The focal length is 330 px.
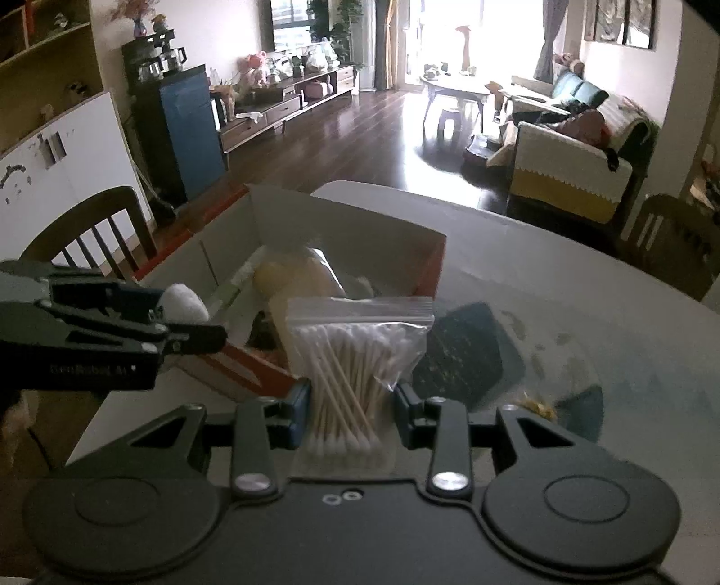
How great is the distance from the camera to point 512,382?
33.3 centimetres

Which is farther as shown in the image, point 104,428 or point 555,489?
point 104,428

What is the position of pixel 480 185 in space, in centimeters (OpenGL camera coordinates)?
(84.4, 84.9, -201.6)

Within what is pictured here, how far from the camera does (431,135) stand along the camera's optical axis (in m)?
2.571

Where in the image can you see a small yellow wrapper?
[536, 405]

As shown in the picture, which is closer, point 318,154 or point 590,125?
point 590,125

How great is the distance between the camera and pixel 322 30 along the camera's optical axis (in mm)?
2772

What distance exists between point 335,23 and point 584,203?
3.374m

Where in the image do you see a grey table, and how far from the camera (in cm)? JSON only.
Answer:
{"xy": [585, 306], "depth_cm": 39.7}

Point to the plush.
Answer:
(185, 304)

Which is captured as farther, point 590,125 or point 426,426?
point 590,125

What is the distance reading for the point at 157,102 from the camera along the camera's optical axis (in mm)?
1420

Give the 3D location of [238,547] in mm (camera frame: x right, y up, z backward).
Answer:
(-18, -37, -42)

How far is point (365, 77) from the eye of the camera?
3451 mm

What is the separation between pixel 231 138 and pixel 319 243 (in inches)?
85.57

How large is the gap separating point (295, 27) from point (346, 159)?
5.942 ft

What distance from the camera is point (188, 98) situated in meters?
1.566

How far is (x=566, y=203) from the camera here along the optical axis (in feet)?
4.935

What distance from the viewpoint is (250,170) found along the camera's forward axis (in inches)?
86.65

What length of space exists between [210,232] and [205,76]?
1.962 meters
